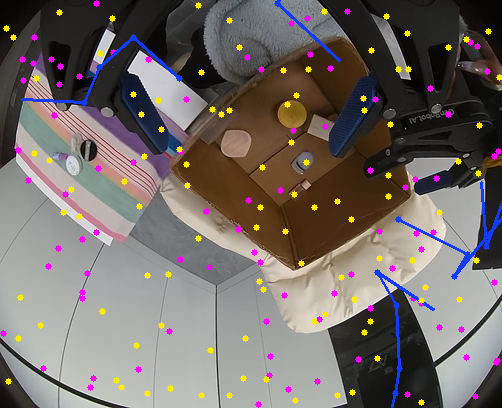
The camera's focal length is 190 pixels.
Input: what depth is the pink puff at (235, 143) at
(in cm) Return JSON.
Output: {"answer_cm": 41.0}
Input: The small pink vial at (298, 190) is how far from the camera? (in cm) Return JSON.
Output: {"answer_cm": 48.3}
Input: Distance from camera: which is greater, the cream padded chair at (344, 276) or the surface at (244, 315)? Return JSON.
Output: {"answer": "surface at (244, 315)"}
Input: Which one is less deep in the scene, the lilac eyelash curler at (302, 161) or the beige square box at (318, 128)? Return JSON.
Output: {"answer": "beige square box"}
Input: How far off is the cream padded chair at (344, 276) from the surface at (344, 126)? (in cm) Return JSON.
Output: {"answer_cm": 46.5}
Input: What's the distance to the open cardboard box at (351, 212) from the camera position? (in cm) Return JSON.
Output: {"answer_cm": 34.7}
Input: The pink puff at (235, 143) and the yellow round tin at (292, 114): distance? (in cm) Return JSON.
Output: {"answer_cm": 14.0}
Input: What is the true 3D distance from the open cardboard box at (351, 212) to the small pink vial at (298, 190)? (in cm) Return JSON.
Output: {"answer_cm": 16.5}
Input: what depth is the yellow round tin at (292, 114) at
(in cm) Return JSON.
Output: {"answer_cm": 33.7}
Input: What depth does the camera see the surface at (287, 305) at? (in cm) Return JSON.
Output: {"answer_cm": 47.8}
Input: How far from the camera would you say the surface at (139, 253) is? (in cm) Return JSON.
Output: {"answer_cm": 107.2}
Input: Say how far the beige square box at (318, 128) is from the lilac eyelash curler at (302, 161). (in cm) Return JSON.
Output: {"answer_cm": 10.4}
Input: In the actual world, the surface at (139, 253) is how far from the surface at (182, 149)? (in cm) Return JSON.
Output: {"answer_cm": 115.6}
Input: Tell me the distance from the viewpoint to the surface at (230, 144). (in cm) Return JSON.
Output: {"answer_cm": 40.9}
